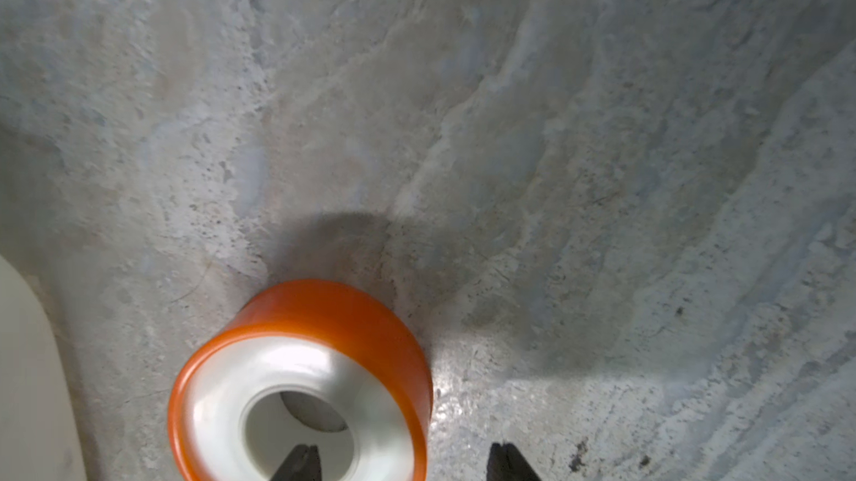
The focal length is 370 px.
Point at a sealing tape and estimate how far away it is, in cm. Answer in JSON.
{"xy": [313, 322], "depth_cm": 9.1}
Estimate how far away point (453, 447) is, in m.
0.122
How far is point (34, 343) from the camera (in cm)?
11.8
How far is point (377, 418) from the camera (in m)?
0.095
